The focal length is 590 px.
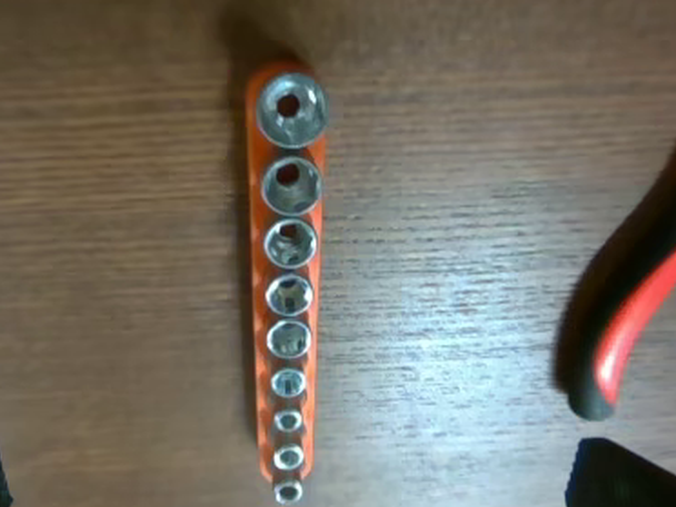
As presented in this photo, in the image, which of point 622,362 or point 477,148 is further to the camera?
point 622,362

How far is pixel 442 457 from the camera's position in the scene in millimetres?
199

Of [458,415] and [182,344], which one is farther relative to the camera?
[458,415]

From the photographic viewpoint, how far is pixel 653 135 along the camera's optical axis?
0.165 m

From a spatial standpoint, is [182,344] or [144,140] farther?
[182,344]

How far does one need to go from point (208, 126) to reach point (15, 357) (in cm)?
8.6

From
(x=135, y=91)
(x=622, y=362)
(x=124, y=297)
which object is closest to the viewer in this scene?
(x=135, y=91)

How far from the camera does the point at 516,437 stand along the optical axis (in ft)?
0.657

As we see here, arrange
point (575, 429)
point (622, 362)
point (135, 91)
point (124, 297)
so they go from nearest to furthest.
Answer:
point (135, 91) < point (124, 297) < point (622, 362) < point (575, 429)

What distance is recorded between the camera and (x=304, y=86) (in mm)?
125

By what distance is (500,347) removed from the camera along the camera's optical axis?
0.606 feet

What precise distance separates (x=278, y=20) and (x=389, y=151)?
43mm

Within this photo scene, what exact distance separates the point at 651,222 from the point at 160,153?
0.451 feet

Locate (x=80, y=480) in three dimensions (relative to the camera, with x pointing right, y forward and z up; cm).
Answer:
(-8.1, 17.9, -7.2)

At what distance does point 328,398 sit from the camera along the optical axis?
18.2 cm

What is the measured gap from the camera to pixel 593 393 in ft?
0.596

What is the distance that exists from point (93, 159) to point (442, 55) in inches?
3.53

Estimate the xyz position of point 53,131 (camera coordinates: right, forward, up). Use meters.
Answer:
(-0.069, 0.137, 0.030)

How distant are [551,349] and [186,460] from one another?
0.389 feet

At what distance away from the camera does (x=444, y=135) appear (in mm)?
155

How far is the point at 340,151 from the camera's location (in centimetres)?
15.2

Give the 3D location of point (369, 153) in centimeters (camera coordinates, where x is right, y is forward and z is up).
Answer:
(0.8, 15.3, 2.6)

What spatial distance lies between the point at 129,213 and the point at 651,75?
139 millimetres
